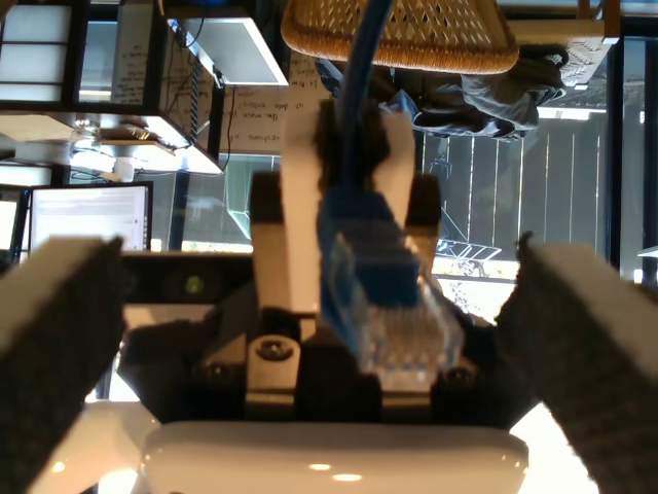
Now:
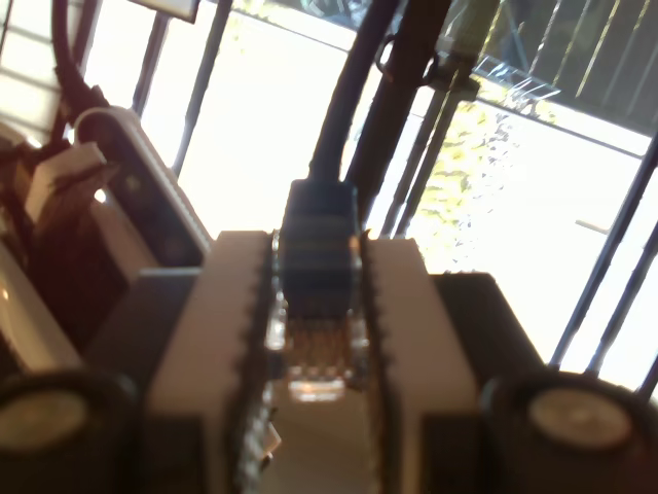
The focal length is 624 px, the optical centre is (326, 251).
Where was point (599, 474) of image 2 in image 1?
on the gripper
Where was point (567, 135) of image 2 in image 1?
hidden
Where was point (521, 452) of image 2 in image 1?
on the gripper
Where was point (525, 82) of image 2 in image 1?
[467, 250]
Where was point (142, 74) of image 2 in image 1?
hidden
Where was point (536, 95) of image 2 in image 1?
[480, 258]
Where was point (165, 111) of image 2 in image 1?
hidden
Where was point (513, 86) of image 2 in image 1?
[457, 256]
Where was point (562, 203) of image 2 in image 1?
hidden
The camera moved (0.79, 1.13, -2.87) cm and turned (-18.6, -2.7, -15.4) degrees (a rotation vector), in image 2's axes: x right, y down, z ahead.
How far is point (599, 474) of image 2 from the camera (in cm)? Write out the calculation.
Match in image 1: it moves with the camera, so can't triangulate
Estimated depth ≈ 5.8 cm
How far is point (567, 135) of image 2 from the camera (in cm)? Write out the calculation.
Match in image 1: hidden, so can't triangulate
Estimated depth ≈ 282.0 cm
